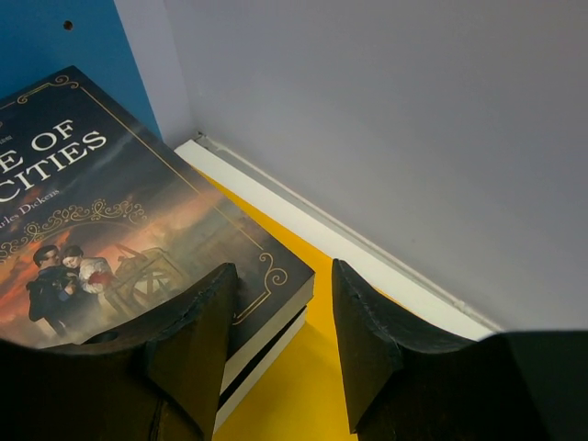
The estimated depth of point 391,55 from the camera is 0.357 m.
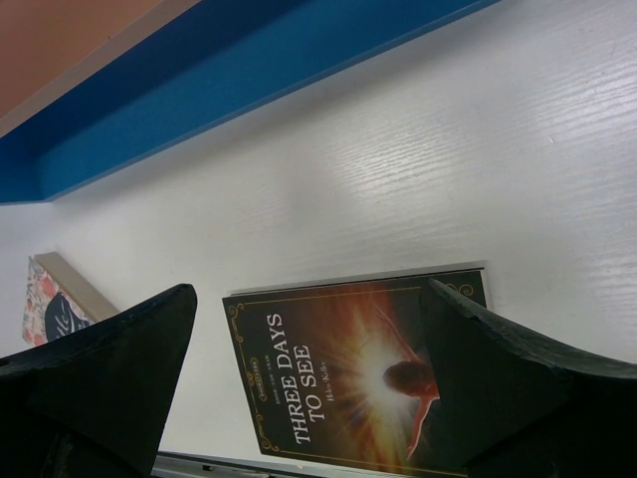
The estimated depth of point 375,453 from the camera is 0.291 m.
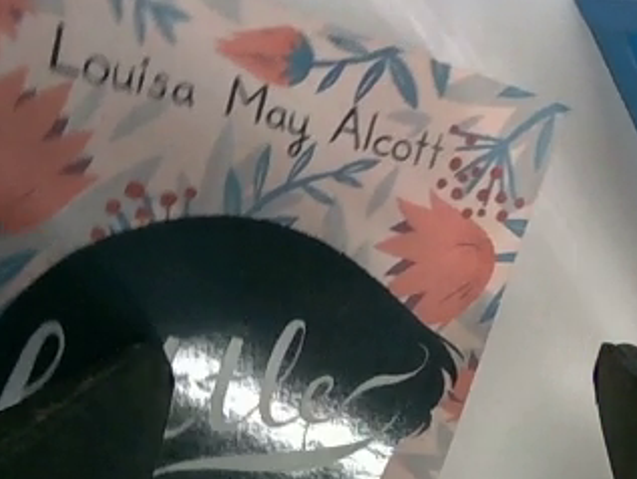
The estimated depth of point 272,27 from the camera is 0.159 m.
